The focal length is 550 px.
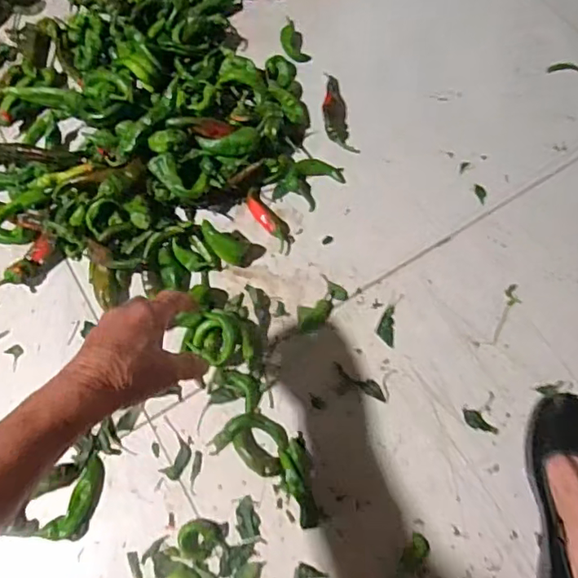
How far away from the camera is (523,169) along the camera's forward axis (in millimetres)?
730

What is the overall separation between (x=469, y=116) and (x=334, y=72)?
0.208m

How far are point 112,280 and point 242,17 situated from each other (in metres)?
0.470

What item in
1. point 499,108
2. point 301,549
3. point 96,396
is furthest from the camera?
point 499,108

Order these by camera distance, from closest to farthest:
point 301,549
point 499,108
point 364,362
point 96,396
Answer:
point 96,396 < point 301,549 < point 364,362 < point 499,108

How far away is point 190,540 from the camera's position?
58.3 cm

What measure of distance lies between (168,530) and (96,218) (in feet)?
1.232

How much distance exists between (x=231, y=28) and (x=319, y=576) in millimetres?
754

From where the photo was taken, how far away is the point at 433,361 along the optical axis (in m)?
0.647

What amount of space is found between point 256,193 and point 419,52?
0.343 meters

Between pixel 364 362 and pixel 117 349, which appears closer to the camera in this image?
pixel 117 349

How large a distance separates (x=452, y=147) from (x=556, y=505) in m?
0.459

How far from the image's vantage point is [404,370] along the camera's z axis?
64.2 cm

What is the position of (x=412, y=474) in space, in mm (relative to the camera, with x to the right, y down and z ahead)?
(137, 205, 602)

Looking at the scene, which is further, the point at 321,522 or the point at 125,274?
the point at 125,274

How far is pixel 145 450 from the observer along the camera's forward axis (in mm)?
622

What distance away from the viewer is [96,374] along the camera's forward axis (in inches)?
13.88

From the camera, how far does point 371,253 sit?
692mm

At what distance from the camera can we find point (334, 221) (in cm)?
71.5

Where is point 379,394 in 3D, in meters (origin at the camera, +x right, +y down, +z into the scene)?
(0.105, 0.123, 0.630)

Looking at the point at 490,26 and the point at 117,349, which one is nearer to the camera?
the point at 117,349

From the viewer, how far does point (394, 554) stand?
0.575 metres

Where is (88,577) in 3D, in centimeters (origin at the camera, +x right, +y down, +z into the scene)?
(-21.1, 30.4, 58.2)
